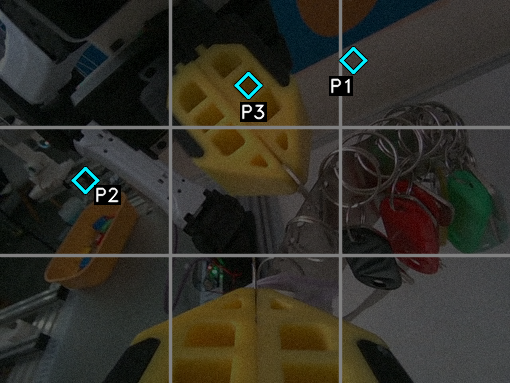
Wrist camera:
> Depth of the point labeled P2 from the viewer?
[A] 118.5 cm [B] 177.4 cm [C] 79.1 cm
[A]
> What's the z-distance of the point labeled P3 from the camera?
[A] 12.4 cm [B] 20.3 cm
[A]
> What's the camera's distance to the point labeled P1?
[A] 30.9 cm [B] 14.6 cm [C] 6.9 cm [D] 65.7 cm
[D]
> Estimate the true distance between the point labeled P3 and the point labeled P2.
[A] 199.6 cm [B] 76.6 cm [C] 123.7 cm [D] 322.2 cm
[C]
